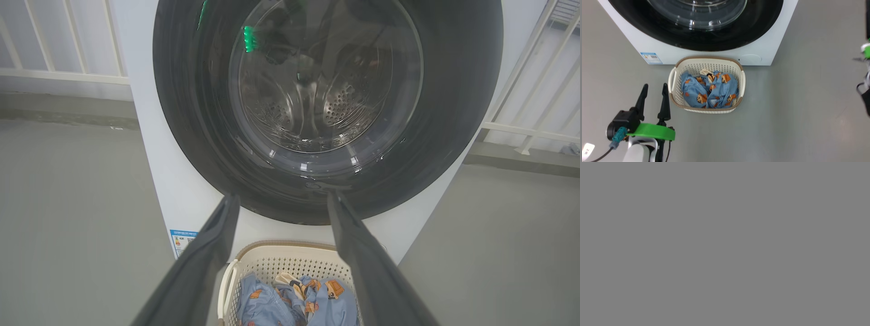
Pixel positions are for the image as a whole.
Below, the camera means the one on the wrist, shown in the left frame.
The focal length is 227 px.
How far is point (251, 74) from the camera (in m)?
0.354
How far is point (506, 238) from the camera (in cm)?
75.0
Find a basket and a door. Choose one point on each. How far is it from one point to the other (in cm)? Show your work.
Basket: at (272, 255), depth ≈ 50.3 cm
Door: at (452, 114), depth ≈ 32.6 cm
Difference in the image plane ≈ 39.7 cm
Depth difference = 50.3 − 32.6 = 17.7 cm
Total distance = √(difference in the image plane² + depth difference²) = √(39.7² + 17.7²) = 43.5 cm
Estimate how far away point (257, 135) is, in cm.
40.5
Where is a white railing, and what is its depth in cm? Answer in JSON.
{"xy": [68, 74], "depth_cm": 99.0}
